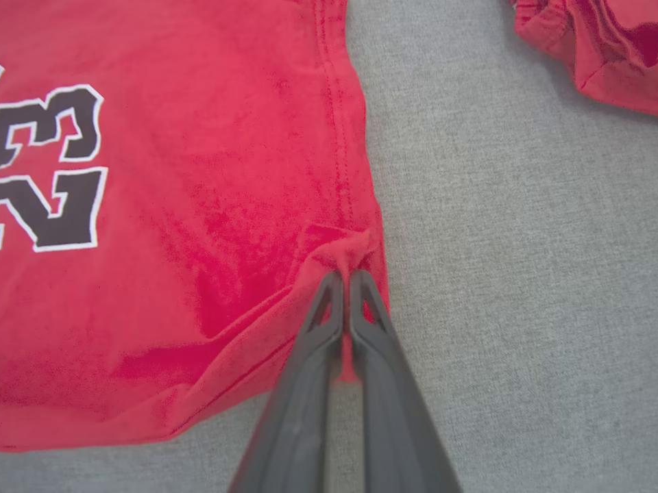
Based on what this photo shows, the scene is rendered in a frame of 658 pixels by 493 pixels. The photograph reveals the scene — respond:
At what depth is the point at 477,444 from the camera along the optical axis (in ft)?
0.428

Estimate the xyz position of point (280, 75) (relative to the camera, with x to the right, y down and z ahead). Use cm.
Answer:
(-2.6, -9.3, 19.5)

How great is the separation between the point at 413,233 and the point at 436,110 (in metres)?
0.072

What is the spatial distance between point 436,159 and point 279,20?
0.394 feet

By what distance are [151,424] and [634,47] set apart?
26.8 centimetres

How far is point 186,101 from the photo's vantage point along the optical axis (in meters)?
0.202

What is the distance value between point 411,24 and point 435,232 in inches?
5.33

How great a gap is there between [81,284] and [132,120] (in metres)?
0.092

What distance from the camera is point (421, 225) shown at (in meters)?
0.161

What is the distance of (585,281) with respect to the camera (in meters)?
0.147

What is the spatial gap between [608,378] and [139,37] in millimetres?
314

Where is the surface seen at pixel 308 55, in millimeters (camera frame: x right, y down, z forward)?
(-11, -104, 193)

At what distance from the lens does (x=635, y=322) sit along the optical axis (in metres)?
0.139

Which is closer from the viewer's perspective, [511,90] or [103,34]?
[511,90]

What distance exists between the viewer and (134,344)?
0.152m

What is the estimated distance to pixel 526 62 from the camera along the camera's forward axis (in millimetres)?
190

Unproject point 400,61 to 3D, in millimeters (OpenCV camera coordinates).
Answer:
(41, -104, 196)

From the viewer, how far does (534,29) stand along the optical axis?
0.567 feet

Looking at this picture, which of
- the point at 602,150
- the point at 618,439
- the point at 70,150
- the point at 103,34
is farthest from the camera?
the point at 103,34

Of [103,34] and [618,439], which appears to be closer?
[618,439]

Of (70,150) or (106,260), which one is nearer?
(106,260)

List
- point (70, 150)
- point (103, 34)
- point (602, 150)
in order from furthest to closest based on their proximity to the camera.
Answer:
point (103, 34) > point (70, 150) > point (602, 150)

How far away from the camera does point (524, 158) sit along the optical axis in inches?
6.61
